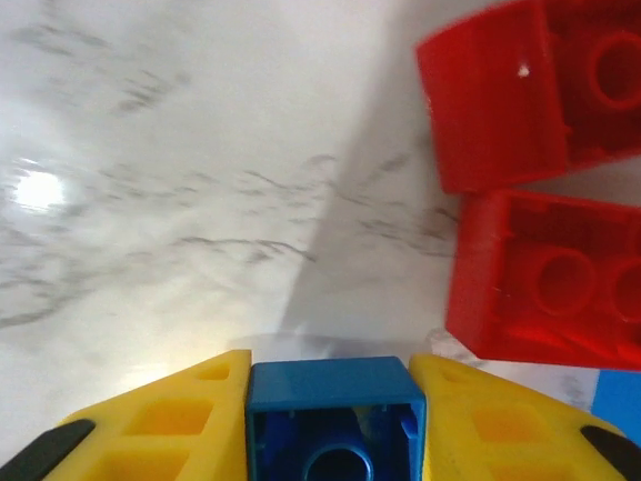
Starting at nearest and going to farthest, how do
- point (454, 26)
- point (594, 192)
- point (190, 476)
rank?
point (190, 476), point (454, 26), point (594, 192)

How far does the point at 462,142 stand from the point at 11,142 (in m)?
0.09

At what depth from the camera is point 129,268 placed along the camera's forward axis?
3.74 inches

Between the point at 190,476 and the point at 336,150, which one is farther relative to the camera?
the point at 336,150

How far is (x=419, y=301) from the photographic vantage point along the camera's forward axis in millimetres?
101

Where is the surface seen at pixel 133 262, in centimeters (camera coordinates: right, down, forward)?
(-4.0, 0.5, 9.5)

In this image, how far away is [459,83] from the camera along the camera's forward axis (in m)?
0.08

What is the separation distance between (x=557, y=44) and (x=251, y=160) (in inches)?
2.48

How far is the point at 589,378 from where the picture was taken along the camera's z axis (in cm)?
10.7

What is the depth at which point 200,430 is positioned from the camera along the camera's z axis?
0.218 ft

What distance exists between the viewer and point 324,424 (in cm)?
8.1

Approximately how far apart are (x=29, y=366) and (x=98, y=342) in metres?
0.01

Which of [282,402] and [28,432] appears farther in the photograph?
[28,432]

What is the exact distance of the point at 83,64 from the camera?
0.09 meters

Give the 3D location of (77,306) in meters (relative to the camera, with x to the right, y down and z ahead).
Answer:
(-0.053, 0.014, 0.095)

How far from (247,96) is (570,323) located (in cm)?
8.1

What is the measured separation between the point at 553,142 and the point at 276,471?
7.9cm

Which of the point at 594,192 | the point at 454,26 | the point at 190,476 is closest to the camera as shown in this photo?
the point at 190,476

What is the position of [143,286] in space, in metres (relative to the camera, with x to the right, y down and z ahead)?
(-0.039, 0.010, 0.096)

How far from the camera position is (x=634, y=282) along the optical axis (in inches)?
3.28

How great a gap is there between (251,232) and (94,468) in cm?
5.2

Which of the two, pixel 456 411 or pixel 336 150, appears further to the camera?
pixel 336 150

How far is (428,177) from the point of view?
9.8 cm
